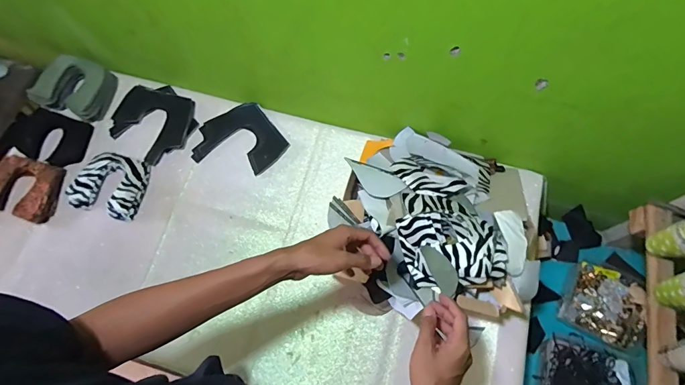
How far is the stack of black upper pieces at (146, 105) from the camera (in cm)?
89.3
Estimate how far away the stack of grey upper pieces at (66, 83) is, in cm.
89.4
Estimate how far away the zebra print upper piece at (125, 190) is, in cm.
83.8
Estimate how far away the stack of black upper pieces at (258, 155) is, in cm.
88.5
